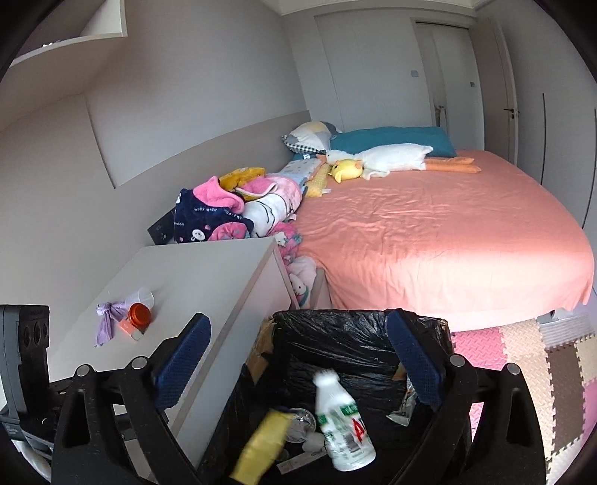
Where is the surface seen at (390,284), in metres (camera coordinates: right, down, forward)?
(0.339, 0.123, 0.792)

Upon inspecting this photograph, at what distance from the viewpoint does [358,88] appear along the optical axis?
2.18 metres

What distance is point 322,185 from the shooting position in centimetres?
137.4

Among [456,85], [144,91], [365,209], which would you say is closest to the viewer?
[144,91]

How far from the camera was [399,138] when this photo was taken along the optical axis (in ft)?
4.83

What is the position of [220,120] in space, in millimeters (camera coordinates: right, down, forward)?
(-409, -681, 1005)

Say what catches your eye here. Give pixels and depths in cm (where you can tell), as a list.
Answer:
- yellow wrapper (261, 444)
- orange cap (139, 313): 31.2 cm
- white milk bottle (343, 425)
- black bag (335, 329): 38.4 cm
- purple bag (106, 316): 34.9 cm
- white table (209, 277): 40.5 cm

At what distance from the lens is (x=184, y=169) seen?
0.80 metres

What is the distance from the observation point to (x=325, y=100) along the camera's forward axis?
7.727 feet

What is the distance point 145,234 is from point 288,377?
0.63 meters

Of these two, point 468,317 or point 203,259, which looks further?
point 468,317

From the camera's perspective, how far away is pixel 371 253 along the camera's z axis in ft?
2.64

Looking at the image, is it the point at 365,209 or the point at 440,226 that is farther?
the point at 365,209

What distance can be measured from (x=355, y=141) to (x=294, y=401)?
176.8cm

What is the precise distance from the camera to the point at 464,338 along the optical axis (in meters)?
0.81

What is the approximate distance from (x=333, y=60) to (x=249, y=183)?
7.762 feet

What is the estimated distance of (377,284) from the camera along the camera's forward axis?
81.0 centimetres

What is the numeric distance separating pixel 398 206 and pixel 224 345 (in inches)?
39.03
